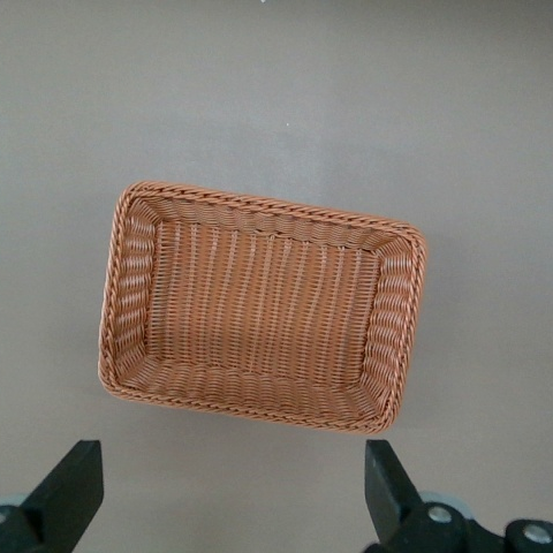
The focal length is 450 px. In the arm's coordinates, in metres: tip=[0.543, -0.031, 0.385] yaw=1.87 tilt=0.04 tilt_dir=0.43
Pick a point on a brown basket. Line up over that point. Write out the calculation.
Brown basket: at (255, 308)
Going straight down, the gripper lands at: (253, 290)
Offset right in the picture ≈ 0.001 m
Offset up in the picture ≈ -0.022 m
Picture right, in the arm's axes = (cos(yaw), sin(yaw)) = (cos(1.87), sin(1.87)) = (-0.295, 0.956)
Picture up, in the arm's axes = (-sin(yaw), cos(yaw)) = (-0.956, -0.295)
Move = offset right × picture right + offset up × picture up = 0.001 × (-0.295, 0.956) + (-0.022) × (-0.956, -0.295) = (0.021, 0.007) m
New position = tip + move = (0.543, -0.031) + (0.021, 0.007) = (0.564, -0.024) m
Length of the move = √(0.021² + 0.007²) = 0.022 m
Lined up before the move (within 0.02 m)? 0.022 ≥ 0.02, so no
